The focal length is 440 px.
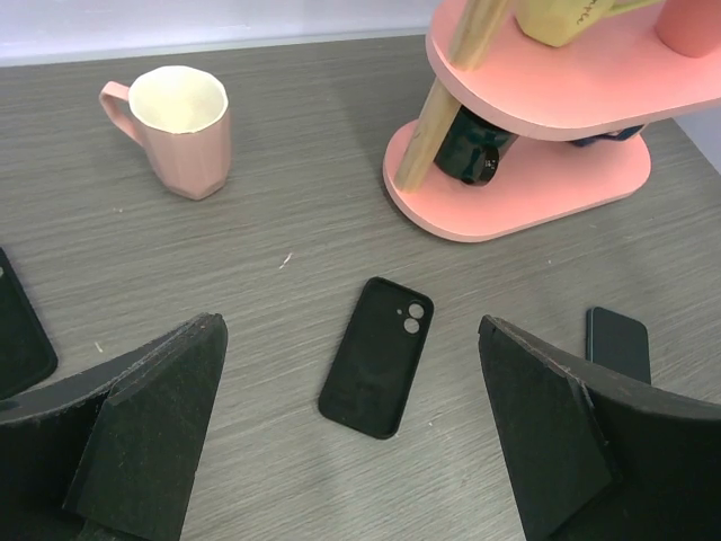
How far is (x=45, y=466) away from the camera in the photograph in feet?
0.209

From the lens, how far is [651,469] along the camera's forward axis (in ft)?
0.210

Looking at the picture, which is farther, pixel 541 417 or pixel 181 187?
pixel 181 187

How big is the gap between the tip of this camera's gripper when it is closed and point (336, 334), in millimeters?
285

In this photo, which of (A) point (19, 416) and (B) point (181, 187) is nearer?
(A) point (19, 416)

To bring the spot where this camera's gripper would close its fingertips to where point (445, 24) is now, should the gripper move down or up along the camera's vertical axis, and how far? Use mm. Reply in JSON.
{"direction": "up", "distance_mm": 223}

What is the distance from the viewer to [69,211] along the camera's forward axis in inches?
17.14

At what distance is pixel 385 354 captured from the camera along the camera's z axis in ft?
1.403

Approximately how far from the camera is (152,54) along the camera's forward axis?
55.6 centimetres

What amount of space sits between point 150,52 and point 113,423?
2.003 ft

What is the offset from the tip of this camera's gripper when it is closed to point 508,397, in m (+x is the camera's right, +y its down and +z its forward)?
(0.044, 0.016, -0.027)

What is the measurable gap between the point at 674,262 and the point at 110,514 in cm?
65.9

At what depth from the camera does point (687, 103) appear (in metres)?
0.387

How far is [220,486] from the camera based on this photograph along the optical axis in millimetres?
352

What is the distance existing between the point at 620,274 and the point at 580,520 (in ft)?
1.726

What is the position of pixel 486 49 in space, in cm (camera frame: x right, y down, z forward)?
(9.5, -17.2, 33.7)

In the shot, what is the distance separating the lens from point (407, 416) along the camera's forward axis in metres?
0.406

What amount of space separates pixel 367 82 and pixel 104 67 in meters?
0.329

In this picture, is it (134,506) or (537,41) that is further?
(537,41)

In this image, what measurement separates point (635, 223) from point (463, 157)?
0.935 feet

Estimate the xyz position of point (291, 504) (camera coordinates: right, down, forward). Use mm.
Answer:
(-57, 187, 356)

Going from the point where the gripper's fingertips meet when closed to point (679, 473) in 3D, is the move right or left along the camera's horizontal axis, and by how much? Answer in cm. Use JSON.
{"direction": "right", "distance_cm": 4.6}

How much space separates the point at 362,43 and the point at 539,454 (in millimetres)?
660

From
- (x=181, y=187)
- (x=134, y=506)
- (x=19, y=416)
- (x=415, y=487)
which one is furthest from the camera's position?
(x=181, y=187)

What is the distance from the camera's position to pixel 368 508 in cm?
36.5

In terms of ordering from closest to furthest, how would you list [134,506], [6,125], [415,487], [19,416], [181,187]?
[19,416] → [134,506] → [415,487] → [181,187] → [6,125]

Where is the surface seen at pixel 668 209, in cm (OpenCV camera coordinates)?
(42.5, -8.8, 60.6)
